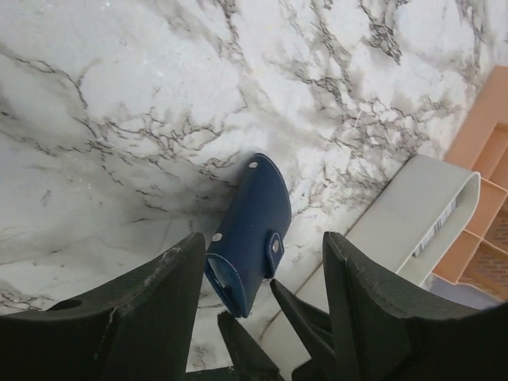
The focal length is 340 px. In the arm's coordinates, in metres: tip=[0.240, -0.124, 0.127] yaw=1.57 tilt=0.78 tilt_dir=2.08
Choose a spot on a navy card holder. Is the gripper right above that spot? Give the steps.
Navy card holder: pixel (244, 253)
Going straight down, the gripper lands at: (154, 156)
Error right in the picture ~ 0.025 m
Error up in the picture ~ -0.057 m
Picture right, in the arm's axes = (cos(yaw), sin(yaw)) = (cos(1.57), sin(1.57)) = (0.001, 1.000)
Picture up, in the arm's axes = (-sin(yaw), cos(yaw)) = (-1.000, 0.001)
Move = error right * picture right + error up * picture up = 0.025 * (0.001, 1.000) + (-0.057) * (-1.000, 0.001) = (0.057, 0.025) m
New position = tip + move = (0.240, -0.124) + (0.057, 0.025) = (0.297, -0.099) m
Length of the move = sqrt(0.057**2 + 0.025**2) = 0.062 m
Lined up (within 0.02 m)? 0.062 >= 0.02, so no
